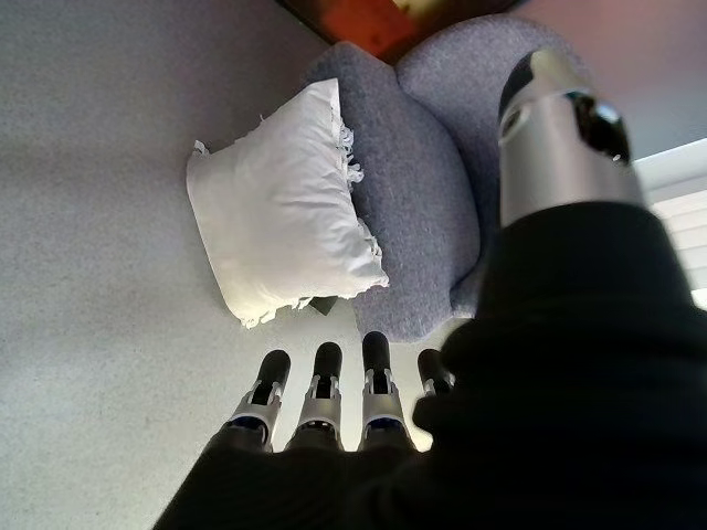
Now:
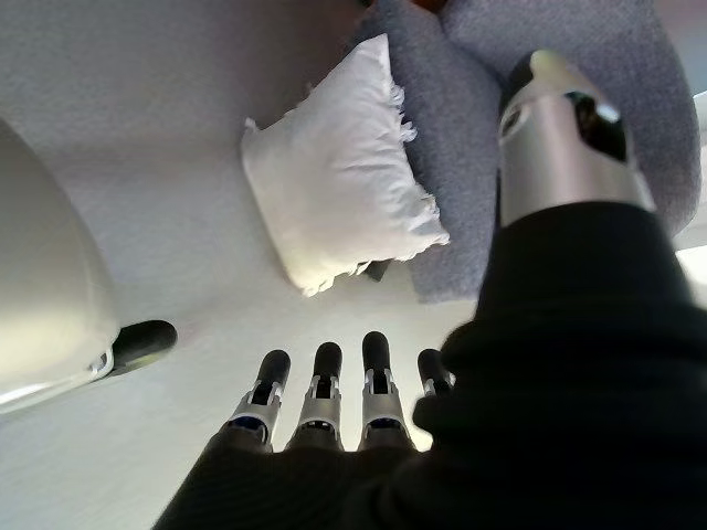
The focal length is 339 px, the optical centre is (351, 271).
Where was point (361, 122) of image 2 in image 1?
[307, 159]
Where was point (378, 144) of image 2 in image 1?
[323, 182]
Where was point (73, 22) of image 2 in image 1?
[12, 26]
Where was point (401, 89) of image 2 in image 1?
[351, 132]
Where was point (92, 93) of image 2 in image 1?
[21, 99]
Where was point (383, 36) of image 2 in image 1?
[335, 81]
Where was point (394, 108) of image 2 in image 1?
[343, 150]
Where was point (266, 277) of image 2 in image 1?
[200, 307]
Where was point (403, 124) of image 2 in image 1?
[351, 165]
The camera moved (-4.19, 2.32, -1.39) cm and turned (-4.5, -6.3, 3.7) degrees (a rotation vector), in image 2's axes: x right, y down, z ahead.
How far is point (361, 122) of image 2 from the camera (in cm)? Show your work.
Match in image 1: (307, 159)
Lens distortion: small
Without the rotation = (307, 159) rotated by (4.5, 6.3, -3.7) degrees = (336, 132)
Shift in x = 336 − 361 = -25 px
Pixels from centre = 336 − 351 = -15 px
Depth = (focal length × move right − pixels from centre × move ahead) / shift = (339 × (-4.19) − (-15) × (-1.39)) / (-25) = (-1420.41 − 20.85) / (-25) = -1441.26 / (-25) = 57.7 cm
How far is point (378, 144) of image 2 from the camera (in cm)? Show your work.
Match in image 1: (323, 182)
Lens distortion: small
Without the rotation = (323, 182) rotated by (4.5, 6.3, -3.7) degrees = (353, 154)
Shift in x = 353 − 378 = -25 px
Pixels from centre = 353 − 351 = 2 px
Depth = (focal length × move right − pixels from centre × move ahead) / shift = (339 × (-4.19) − 2 × (-1.39)) / (-25) = (-1420.41 − (-2.78)) / (-25) = -1417.63 / (-25) = 56.7 cm
